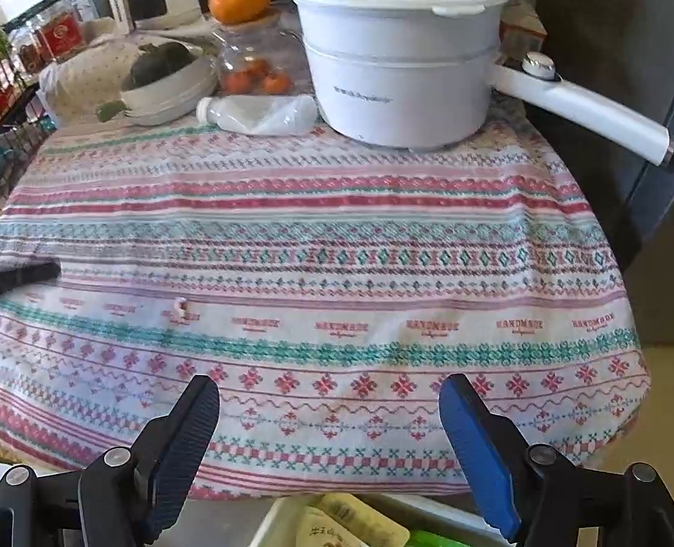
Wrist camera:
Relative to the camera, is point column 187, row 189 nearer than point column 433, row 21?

no

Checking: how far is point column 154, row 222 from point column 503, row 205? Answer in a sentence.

It's about 36.9 cm.

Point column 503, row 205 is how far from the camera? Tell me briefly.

Around 34.4 cm.

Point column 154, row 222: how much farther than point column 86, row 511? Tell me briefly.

Roughly 32.9 cm.

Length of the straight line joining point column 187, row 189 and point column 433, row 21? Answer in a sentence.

That's roughly 31.5 cm.

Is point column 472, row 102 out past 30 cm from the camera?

yes

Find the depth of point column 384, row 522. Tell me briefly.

Close to 28.6 cm.

